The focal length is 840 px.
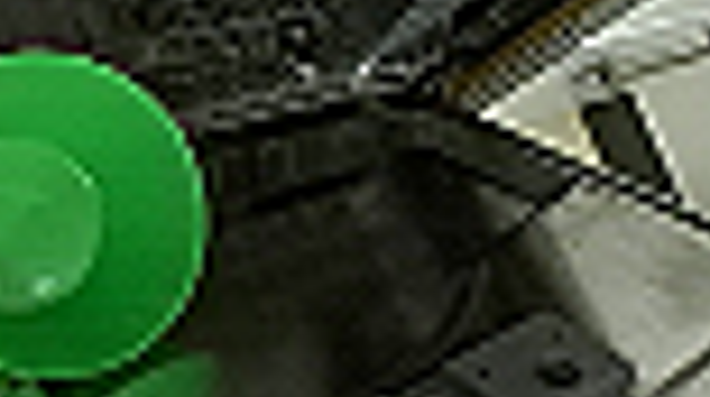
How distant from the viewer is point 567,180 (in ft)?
2.517

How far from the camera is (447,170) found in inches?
34.05

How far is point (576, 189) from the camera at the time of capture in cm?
74.7

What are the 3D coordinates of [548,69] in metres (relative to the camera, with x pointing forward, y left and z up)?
(0.856, -0.200, 0.133)

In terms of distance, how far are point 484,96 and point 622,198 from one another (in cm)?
25.2

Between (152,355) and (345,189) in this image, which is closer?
(152,355)

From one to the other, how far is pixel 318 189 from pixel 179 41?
21.1 cm

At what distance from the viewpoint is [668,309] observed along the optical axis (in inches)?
22.96

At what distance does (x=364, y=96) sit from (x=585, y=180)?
0.273 metres

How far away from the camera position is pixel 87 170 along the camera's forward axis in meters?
0.694

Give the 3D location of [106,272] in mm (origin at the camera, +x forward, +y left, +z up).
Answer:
(681, 199, -60)

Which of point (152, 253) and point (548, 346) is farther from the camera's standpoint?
point (152, 253)

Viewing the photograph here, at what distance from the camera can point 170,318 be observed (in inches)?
25.15

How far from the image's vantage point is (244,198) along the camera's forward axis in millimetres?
798

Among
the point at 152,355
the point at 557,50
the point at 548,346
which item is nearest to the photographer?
the point at 548,346

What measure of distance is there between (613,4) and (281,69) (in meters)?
0.352

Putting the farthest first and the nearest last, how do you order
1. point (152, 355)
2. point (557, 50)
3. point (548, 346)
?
1. point (557, 50)
2. point (152, 355)
3. point (548, 346)

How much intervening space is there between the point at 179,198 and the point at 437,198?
0.267 metres

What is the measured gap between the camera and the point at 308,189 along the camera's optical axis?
0.827 m

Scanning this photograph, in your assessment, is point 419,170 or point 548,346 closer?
point 548,346

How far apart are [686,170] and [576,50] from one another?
530 mm

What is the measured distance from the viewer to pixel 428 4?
2.647 feet

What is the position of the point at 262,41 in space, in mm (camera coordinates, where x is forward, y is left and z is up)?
(909, 98, 169)
